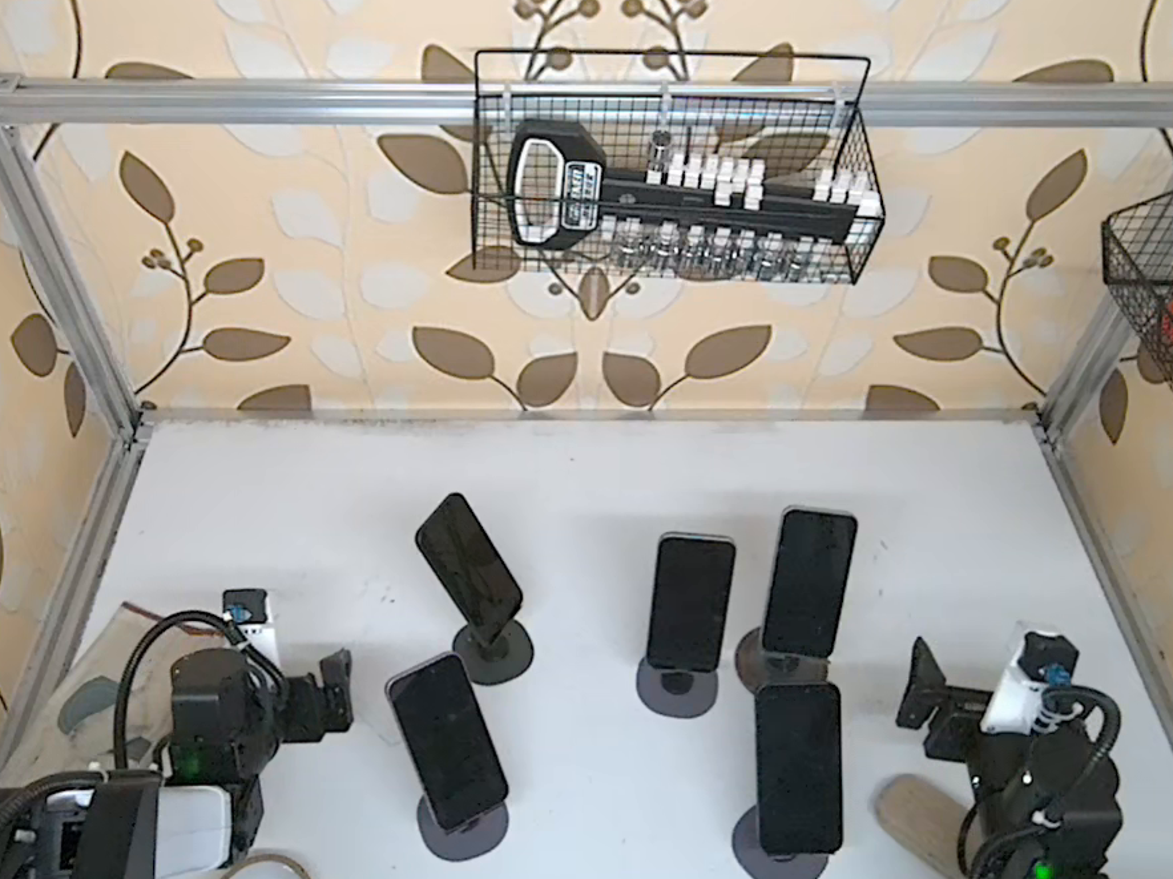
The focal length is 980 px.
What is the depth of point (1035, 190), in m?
1.022
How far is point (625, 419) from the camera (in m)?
1.248
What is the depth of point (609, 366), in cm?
120.7
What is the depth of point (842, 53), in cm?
89.1
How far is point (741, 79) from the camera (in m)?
0.923
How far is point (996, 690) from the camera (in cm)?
75.9
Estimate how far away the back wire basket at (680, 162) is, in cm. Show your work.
Edges: (677, 275), (682, 50)
True size ≈ 21.7 cm
Apparent size = sqrt((682 - 677)^2 + (275 - 50)^2) = 225 px
Depth = focal length * true size / apparent size = 980 * 21.7 / 225 = 94.5 cm
